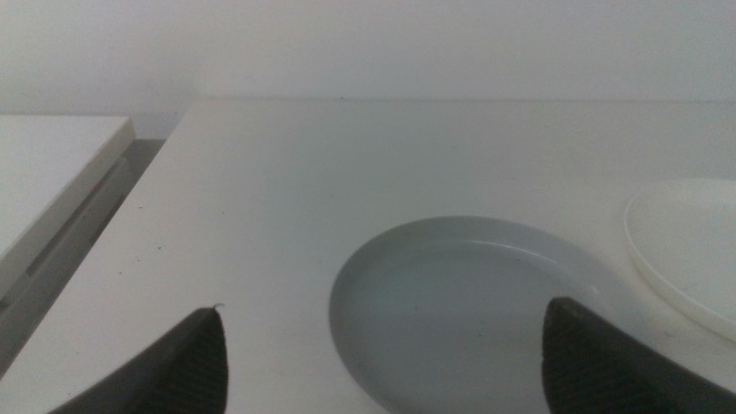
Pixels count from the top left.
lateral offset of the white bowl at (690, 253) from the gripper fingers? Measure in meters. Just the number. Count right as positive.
+0.225

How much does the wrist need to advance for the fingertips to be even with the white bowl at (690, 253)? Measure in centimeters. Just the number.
23.0

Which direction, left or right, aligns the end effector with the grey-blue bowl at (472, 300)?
right

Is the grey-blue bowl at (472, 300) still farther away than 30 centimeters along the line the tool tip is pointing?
No.

